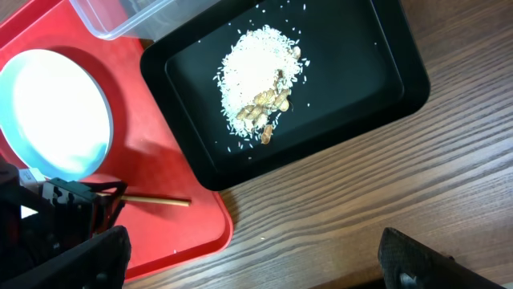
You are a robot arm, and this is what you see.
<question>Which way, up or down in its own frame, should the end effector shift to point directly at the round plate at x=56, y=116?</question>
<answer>Down</answer>
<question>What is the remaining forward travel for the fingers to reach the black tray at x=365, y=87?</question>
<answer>22.0 cm</answer>
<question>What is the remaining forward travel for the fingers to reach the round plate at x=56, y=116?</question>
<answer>28.4 cm</answer>
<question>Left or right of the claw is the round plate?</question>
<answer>Left</answer>
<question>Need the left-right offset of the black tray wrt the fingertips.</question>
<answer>Right by 12.4 cm</answer>
